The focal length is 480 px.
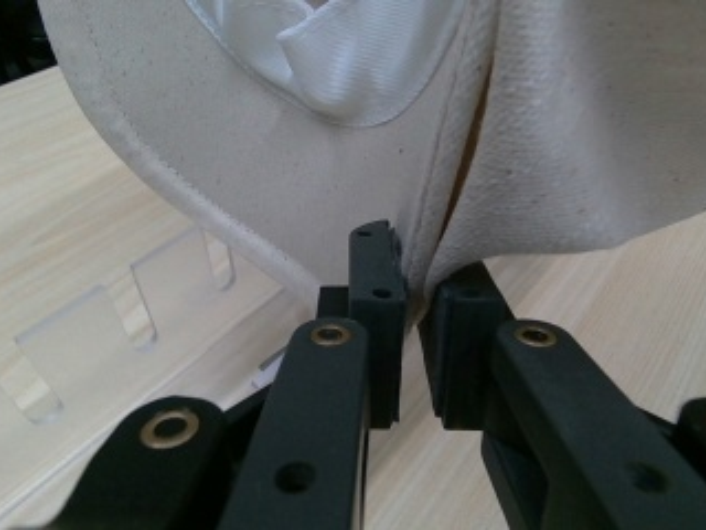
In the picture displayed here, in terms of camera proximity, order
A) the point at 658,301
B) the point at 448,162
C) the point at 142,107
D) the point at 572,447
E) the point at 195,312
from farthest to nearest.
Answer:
the point at 658,301 > the point at 195,312 > the point at 142,107 > the point at 448,162 > the point at 572,447

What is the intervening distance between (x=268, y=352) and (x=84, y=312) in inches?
3.23

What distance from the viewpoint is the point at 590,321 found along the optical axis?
0.233m

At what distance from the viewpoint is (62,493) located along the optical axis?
18.0 cm

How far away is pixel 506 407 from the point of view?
0.078m

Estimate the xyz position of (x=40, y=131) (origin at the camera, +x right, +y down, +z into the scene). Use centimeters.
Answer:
(-20.8, -8.9, 32.7)

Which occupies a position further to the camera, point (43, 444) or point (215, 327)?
point (215, 327)

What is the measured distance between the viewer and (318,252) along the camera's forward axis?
16.4 cm

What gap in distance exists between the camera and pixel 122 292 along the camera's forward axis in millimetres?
167

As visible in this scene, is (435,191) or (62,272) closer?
(435,191)

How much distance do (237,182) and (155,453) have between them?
132 mm

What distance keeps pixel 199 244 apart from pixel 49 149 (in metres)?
0.200

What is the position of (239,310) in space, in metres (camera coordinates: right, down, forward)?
(-0.053, 0.021, 0.228)

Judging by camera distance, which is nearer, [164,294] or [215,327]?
[164,294]

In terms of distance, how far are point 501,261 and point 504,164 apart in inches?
7.46

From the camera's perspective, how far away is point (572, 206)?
8.3cm

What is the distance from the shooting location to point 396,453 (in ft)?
0.628

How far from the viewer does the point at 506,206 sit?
0.083 m

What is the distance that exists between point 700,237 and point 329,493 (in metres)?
0.306

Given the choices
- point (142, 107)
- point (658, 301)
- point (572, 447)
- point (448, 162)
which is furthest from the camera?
point (658, 301)

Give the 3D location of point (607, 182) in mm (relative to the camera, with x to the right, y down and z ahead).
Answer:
(45, -15, 82)

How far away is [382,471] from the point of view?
0.614 feet

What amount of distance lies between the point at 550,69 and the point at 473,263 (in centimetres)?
4.0
